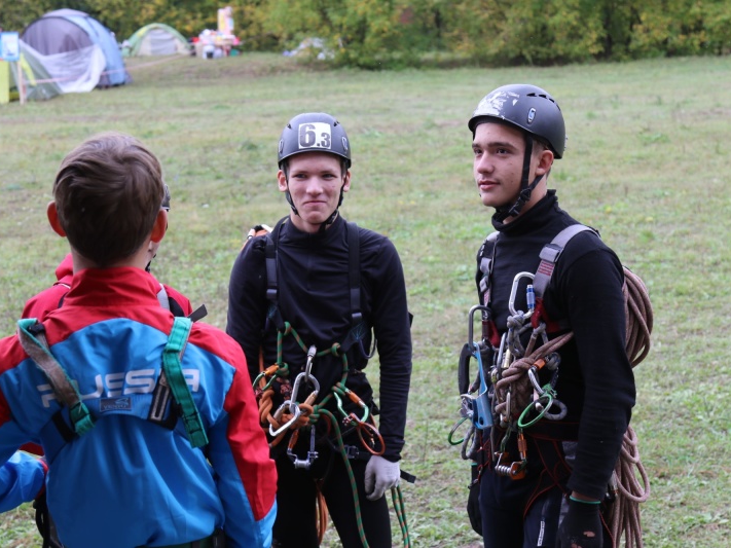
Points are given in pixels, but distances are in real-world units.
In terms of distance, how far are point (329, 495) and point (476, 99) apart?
21.4 meters

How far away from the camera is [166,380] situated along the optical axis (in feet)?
7.52

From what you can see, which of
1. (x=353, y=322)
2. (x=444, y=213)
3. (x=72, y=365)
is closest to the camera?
(x=72, y=365)

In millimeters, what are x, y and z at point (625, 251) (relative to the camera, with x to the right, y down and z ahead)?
(2841, -247, 10622)

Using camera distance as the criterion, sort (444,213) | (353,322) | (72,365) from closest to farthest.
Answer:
(72,365) < (353,322) < (444,213)

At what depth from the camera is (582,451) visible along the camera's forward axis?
9.78ft

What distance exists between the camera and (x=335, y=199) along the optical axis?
372 centimetres

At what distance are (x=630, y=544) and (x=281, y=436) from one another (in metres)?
1.29

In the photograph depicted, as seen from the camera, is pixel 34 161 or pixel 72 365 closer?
pixel 72 365

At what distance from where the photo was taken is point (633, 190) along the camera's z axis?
13.4 meters

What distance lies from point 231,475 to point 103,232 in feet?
2.25

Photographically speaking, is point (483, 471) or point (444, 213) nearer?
point (483, 471)

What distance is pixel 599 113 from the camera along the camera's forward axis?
66.4ft

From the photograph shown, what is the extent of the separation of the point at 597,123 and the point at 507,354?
16.4 meters

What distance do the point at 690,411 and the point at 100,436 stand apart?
517 centimetres

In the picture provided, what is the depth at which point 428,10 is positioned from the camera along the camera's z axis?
38.4 meters

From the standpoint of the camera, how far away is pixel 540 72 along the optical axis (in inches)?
1273

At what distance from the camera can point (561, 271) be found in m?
3.04

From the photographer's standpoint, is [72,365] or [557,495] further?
[557,495]

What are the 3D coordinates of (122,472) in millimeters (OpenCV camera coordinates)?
(-581, 475, 2307)

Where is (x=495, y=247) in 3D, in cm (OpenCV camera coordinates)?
(46, -9, 343)

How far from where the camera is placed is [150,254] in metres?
2.97

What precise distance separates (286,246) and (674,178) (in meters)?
11.4
